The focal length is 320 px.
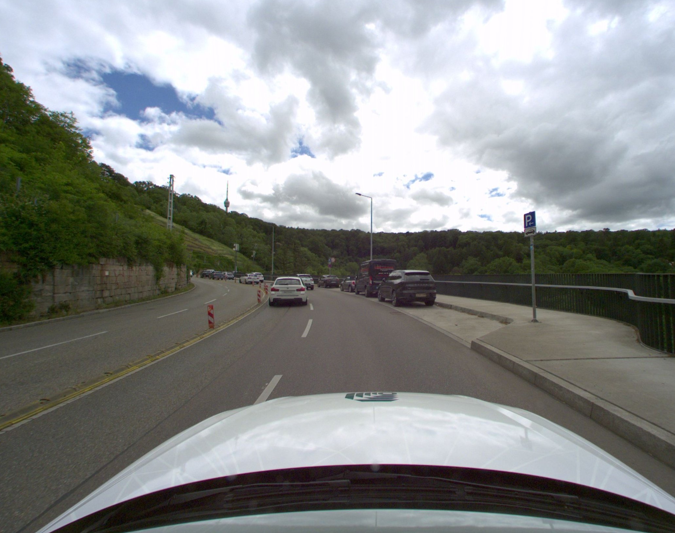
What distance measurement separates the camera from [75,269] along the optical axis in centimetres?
1365

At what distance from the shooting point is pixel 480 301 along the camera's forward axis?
47.7 ft

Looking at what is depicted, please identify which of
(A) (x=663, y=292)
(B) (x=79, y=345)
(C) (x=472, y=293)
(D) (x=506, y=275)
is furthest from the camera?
(C) (x=472, y=293)

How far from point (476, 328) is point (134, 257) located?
17.5m

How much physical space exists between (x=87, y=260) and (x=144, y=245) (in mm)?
5295

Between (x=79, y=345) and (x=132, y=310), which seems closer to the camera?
(x=79, y=345)

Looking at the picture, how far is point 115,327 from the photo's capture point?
35.2ft

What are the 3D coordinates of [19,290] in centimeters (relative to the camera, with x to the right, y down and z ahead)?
(-1022, 79, 1131)

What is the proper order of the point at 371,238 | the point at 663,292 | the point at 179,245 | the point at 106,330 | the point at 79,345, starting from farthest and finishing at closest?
the point at 371,238 > the point at 179,245 > the point at 106,330 > the point at 79,345 > the point at 663,292

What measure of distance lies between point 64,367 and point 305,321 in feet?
19.7

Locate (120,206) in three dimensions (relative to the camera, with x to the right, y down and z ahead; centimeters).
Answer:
(-1587, -439, 2525)

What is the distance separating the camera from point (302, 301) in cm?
1479

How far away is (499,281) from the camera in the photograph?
47.2 feet

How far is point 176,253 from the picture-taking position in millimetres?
25683

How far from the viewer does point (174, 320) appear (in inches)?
465

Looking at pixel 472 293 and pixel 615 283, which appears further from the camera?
pixel 472 293

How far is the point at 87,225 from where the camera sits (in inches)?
561

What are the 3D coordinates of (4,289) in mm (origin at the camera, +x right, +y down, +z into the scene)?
(-10403, 730, 11048)

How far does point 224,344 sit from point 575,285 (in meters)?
10.8

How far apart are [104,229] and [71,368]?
469 inches

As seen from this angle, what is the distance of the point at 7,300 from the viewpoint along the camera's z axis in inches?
427

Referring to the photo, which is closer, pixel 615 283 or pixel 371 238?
pixel 615 283

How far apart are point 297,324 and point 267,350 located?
3.24 metres
